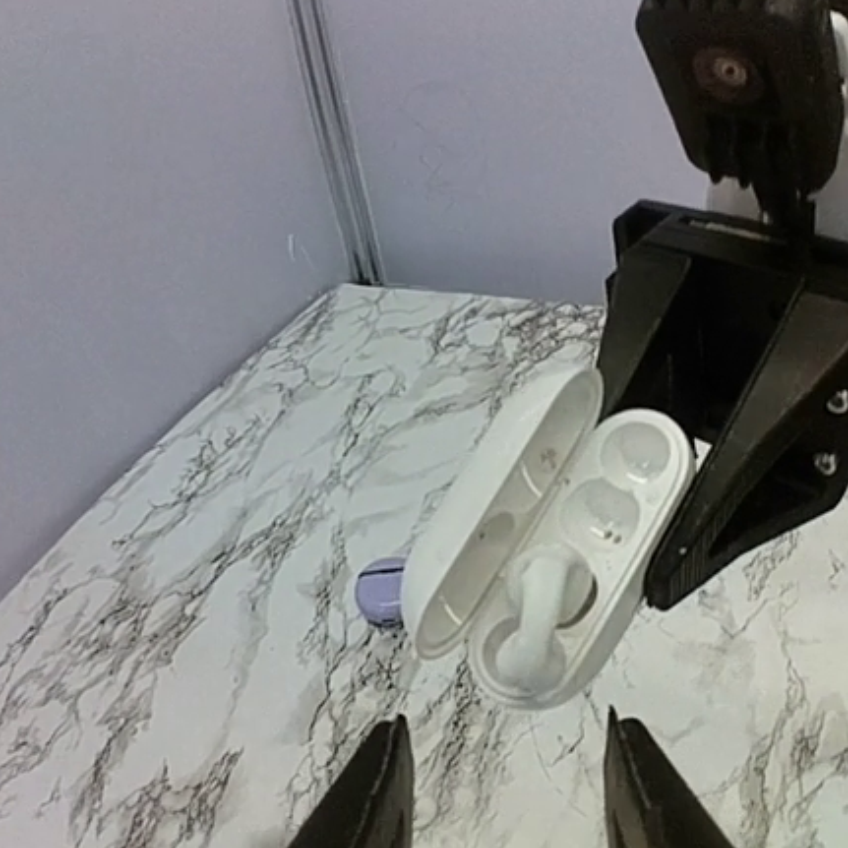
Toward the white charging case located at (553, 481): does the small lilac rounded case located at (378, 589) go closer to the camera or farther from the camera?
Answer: Closer.
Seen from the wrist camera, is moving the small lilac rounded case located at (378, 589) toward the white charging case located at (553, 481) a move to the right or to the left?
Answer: Right.
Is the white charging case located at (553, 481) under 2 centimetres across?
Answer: No.
